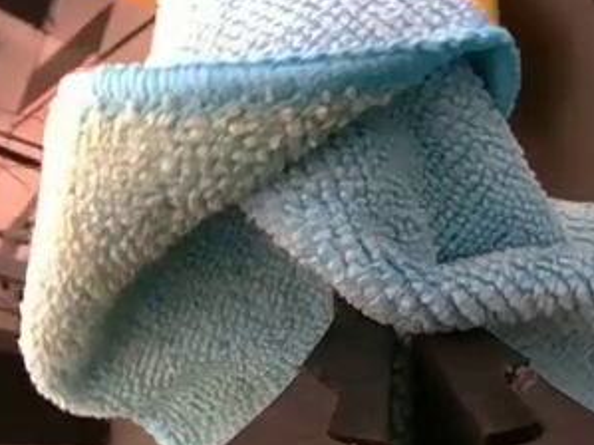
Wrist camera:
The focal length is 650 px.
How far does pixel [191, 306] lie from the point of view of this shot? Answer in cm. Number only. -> 11.0
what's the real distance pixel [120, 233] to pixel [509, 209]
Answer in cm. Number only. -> 5.9
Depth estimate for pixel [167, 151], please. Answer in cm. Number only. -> 9.0
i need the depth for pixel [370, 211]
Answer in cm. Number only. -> 9.1
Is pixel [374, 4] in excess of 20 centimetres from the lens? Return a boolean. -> false
